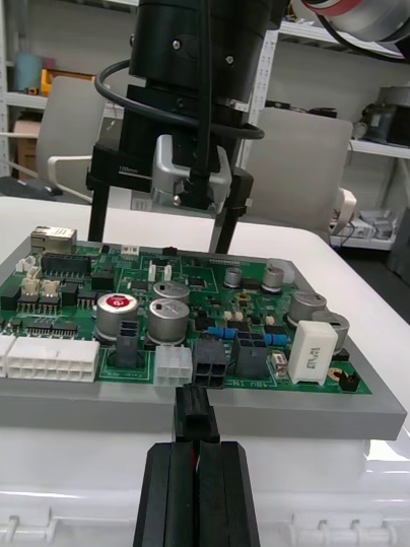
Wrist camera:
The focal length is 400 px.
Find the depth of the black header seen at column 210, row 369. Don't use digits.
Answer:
fifteen centimetres
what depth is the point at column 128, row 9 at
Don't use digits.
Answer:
two hundred thirty-four centimetres
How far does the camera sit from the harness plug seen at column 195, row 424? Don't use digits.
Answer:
eleven centimetres
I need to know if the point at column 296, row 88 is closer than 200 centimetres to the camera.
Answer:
no
